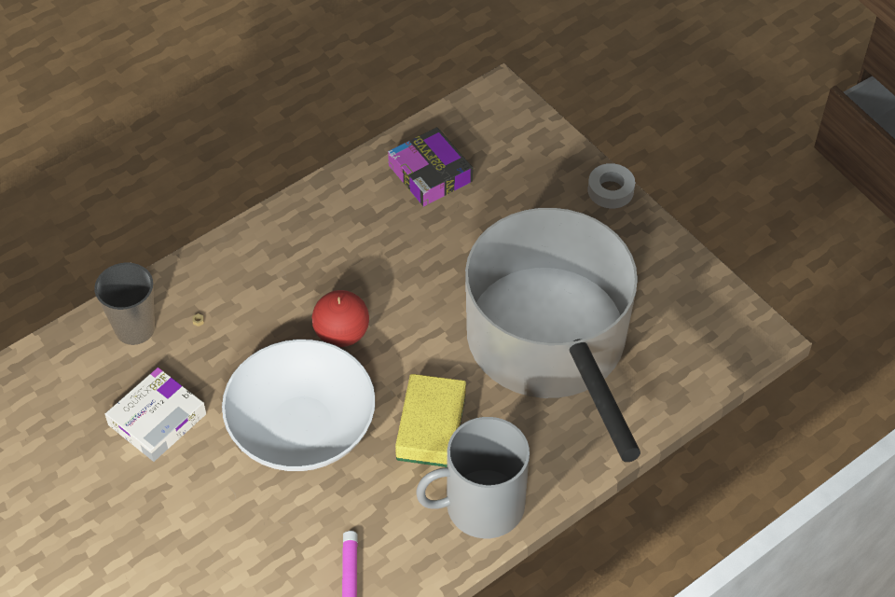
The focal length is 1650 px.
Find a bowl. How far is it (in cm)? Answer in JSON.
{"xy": [298, 405], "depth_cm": 194.0}
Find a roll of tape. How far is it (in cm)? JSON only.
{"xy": [612, 175], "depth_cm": 214.0}
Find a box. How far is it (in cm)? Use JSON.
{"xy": [156, 414], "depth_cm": 190.6}
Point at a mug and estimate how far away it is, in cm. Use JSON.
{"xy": [483, 464], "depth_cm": 187.8}
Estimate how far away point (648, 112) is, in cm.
304.2
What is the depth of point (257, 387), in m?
1.940
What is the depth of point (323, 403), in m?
1.942
